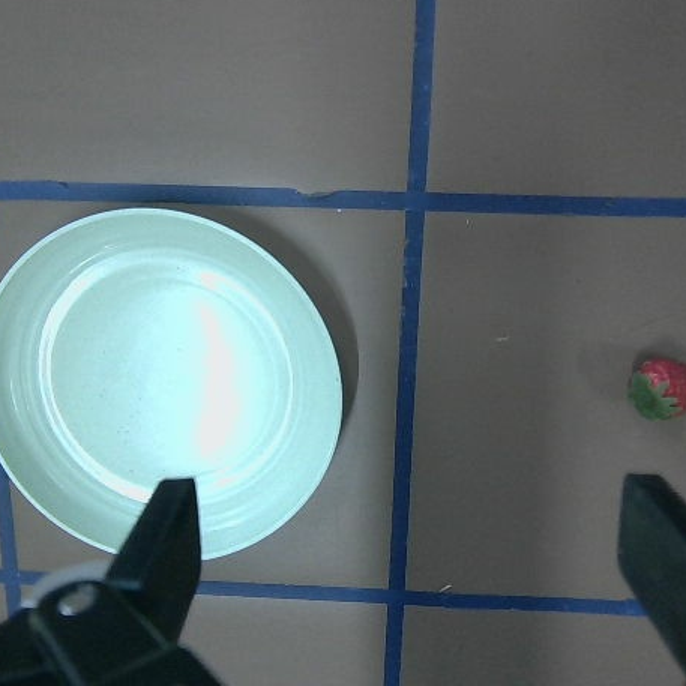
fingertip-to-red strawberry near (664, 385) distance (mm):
249
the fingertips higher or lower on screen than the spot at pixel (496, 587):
higher
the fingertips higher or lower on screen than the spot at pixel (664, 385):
lower
